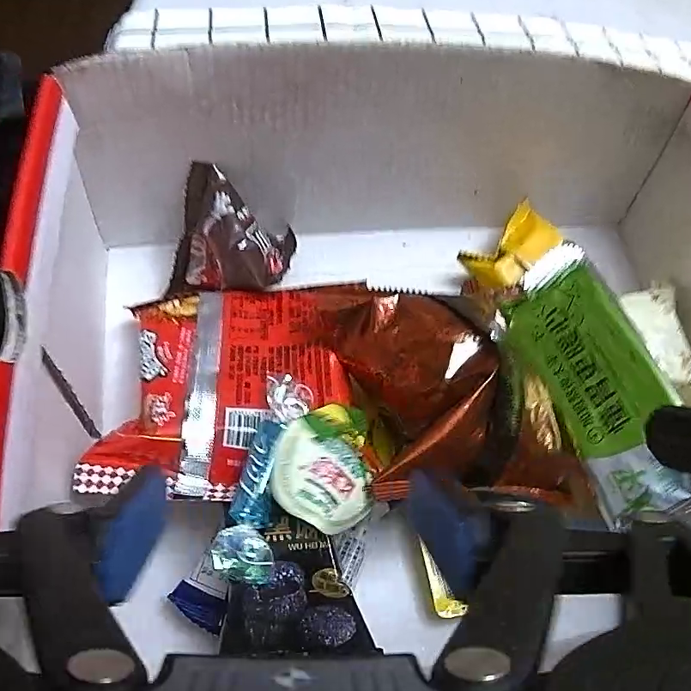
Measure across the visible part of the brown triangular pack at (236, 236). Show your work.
Actual span ≈ 5.2 cm
Edge pixels: (182, 228), (296, 246)
Span in pixels = sqrt((296 - 182)^2 + (246 - 228)^2) = 115 px
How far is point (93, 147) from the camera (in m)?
0.248
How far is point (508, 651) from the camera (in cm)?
6.2
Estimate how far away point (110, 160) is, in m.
0.255
